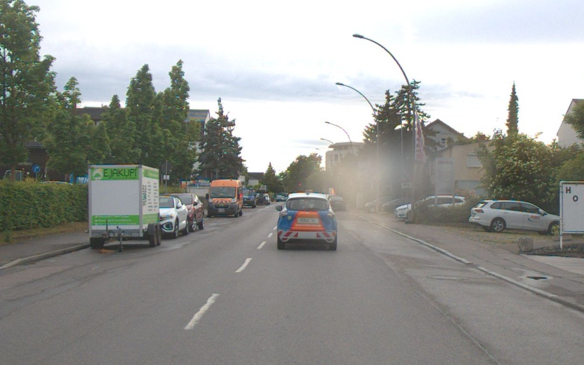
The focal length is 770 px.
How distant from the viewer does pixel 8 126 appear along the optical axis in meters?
26.0

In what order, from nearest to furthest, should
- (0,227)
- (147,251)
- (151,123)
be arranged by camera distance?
(147,251)
(0,227)
(151,123)

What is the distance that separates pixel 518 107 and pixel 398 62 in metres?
34.6

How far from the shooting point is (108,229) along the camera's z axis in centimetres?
2216

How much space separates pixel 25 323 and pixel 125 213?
12782 millimetres

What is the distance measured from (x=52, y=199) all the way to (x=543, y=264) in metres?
18.0

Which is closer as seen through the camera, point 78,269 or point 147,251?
point 78,269

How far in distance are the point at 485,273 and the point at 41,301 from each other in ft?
30.3

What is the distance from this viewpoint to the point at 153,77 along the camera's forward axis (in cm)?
4676

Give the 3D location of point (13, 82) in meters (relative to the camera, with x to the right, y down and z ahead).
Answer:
(-9.04, -3.12, 25.46)

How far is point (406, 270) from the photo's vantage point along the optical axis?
16.0 m

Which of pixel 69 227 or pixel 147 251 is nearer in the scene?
pixel 147 251

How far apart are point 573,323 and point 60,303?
7.13 m

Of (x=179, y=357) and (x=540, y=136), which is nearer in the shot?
(x=179, y=357)

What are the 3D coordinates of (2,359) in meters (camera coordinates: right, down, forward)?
(-2.77, 1.61, 7.44)

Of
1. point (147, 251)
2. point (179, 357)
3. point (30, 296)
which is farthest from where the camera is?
point (147, 251)

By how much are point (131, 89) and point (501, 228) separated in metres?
24.5

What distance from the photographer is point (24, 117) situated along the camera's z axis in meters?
25.8

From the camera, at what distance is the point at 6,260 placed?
17.5 metres

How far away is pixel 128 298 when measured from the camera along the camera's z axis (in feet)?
38.2

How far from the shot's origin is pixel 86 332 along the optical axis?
8.71m

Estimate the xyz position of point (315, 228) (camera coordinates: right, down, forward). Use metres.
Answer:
(0.64, 1.18, 20.76)

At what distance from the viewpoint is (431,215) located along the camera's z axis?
1607 inches
